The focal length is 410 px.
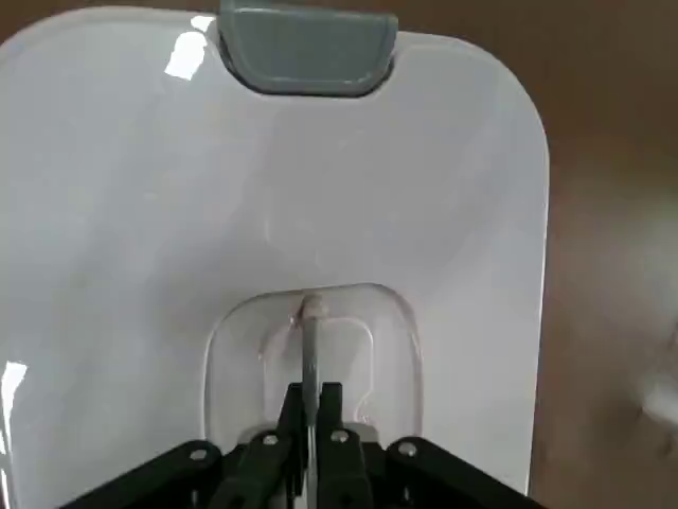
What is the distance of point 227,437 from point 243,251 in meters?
0.08

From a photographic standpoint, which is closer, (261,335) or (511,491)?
(511,491)

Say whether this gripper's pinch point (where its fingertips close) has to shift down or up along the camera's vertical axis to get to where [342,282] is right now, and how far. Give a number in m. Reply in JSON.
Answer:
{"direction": "up", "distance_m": 0.043}

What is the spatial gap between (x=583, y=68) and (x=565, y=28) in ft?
0.13

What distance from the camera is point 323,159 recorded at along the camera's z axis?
0.16 metres

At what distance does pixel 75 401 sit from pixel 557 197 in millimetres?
400

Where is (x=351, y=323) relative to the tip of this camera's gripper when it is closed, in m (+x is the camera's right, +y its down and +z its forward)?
(0.013, -0.025, 0.026)

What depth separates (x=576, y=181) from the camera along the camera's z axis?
0.39 metres

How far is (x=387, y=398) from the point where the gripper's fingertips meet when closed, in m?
0.05

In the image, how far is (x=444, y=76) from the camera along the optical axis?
0.558 ft

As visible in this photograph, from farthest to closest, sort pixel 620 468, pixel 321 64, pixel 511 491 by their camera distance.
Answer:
pixel 620 468 → pixel 321 64 → pixel 511 491

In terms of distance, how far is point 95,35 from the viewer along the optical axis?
13.1 cm

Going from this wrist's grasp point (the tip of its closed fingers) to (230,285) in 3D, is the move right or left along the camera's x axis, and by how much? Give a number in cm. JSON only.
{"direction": "left", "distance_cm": 3.5}

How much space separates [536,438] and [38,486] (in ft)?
1.45

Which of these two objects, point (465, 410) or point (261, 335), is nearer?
point (261, 335)

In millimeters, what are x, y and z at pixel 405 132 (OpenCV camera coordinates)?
(27, -51, 169)

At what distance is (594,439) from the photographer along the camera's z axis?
1.526 feet

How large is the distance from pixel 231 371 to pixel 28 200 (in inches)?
3.72

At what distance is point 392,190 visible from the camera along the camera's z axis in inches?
6.78

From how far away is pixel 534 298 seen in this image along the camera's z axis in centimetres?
20.2

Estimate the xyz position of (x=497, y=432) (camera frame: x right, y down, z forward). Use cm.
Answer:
(8.1, 9.0, 20.9)

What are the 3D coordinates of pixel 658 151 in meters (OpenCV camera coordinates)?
(0.326, -0.108, 0.417)

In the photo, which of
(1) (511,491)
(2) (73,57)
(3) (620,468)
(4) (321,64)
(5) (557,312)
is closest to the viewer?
(1) (511,491)

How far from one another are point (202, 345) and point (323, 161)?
8.7cm

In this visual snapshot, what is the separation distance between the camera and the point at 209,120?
0.482 ft

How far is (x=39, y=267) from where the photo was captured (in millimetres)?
136

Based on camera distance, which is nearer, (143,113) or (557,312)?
(143,113)
